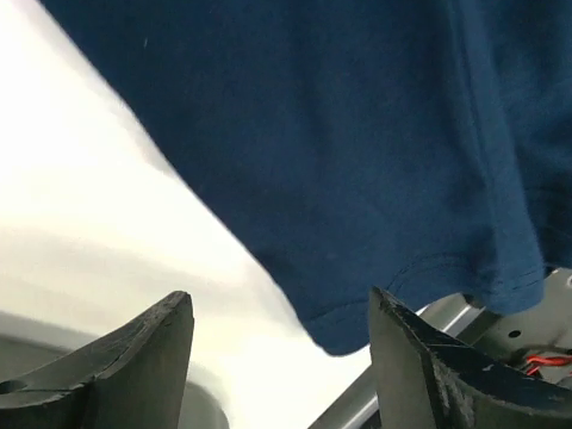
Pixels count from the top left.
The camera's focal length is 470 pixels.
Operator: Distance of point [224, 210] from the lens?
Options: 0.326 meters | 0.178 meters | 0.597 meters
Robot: 0.178 meters
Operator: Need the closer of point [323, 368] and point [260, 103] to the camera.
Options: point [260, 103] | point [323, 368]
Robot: point [260, 103]
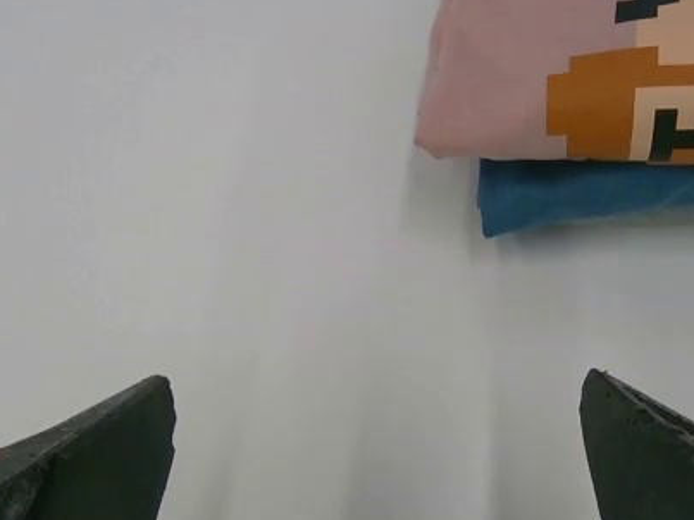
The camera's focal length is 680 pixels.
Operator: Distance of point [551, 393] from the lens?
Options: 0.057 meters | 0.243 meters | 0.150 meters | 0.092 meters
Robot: 0.243 meters
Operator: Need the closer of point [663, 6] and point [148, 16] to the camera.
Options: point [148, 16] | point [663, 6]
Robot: point [663, 6]
